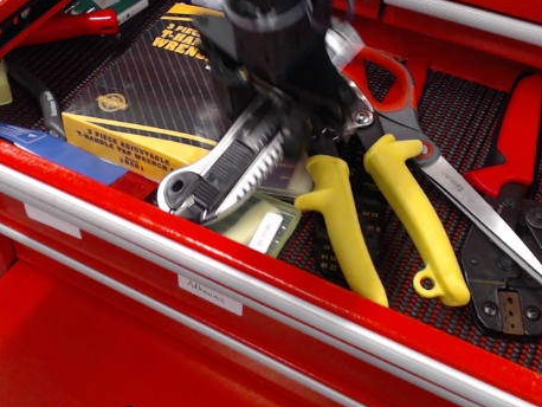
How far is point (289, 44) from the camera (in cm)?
33.7
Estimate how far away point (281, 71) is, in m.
0.35
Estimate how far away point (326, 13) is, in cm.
35.2
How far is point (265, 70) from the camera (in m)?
0.35
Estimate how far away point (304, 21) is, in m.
0.34
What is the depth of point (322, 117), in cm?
36.1
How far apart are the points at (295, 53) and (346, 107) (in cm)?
3.6
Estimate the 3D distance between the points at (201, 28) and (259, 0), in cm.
7.0
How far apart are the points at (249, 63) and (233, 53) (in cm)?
1.2
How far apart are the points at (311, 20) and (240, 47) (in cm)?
3.7
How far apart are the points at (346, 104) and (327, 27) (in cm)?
4.6
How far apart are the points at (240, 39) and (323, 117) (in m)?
0.06
